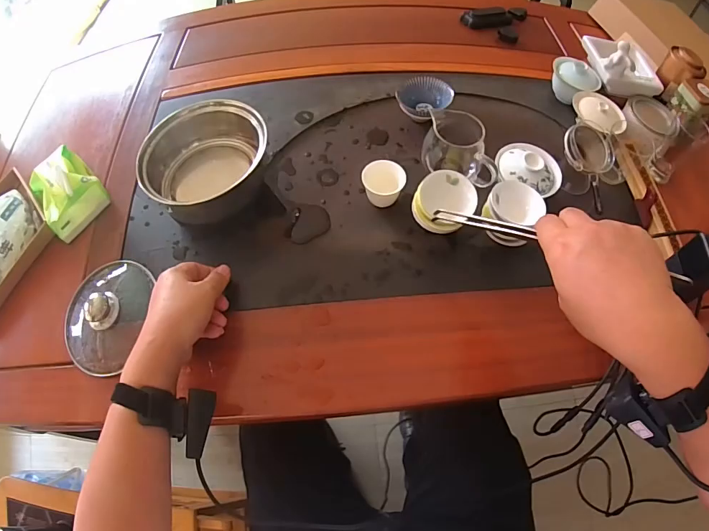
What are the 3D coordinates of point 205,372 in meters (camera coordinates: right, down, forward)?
(-0.174, 0.118, 0.479)

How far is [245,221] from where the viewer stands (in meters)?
0.58

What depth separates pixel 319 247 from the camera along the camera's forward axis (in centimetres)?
55.8

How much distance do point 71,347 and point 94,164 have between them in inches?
11.98

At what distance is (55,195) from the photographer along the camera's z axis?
0.54 m

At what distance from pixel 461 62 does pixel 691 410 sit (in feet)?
2.17

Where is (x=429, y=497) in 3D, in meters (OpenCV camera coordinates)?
(0.095, 0.309, 0.527)

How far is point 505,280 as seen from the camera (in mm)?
525

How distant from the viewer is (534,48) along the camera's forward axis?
0.74 meters

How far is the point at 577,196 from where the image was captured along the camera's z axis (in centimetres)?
60.7

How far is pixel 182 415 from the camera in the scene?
0.39 m

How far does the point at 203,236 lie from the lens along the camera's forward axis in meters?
0.56

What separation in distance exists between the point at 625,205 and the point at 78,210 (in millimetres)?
800

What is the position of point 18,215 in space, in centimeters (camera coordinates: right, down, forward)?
(-54.1, -10.3, 55.5)

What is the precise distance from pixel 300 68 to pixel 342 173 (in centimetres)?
23.7

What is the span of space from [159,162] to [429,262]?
1.221ft

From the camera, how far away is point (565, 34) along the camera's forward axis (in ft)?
2.55

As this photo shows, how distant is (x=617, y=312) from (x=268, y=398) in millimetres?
361
